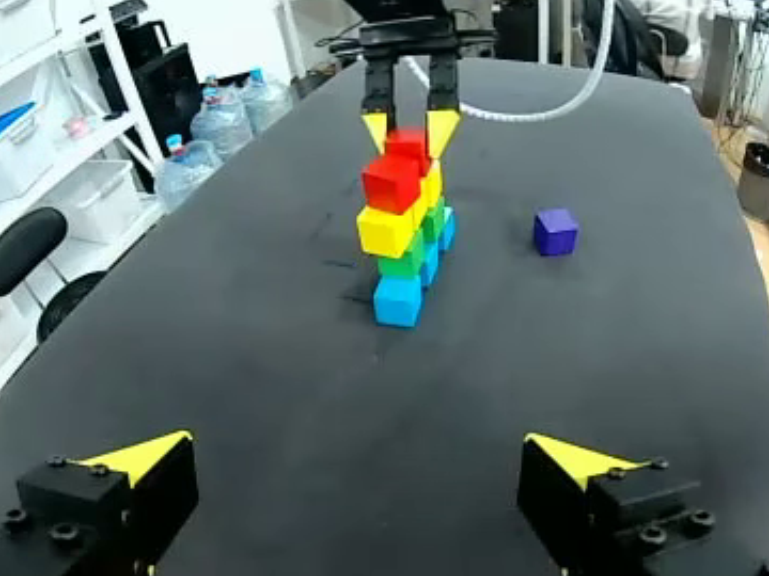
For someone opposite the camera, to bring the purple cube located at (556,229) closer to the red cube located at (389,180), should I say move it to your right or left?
right

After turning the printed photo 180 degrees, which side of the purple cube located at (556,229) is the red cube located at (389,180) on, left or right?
right

